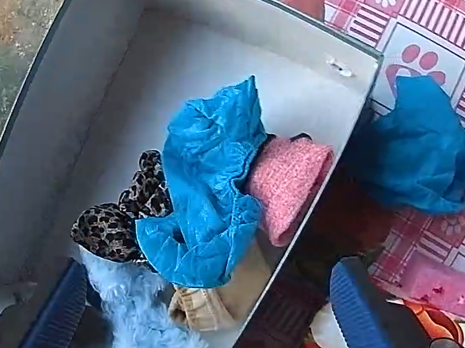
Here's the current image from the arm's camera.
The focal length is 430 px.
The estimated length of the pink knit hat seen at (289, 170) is 5.8 centimetres.
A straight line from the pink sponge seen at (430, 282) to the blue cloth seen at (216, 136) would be 16.4 centimetres long.
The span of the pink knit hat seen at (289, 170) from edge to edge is 4.1 centimetres.
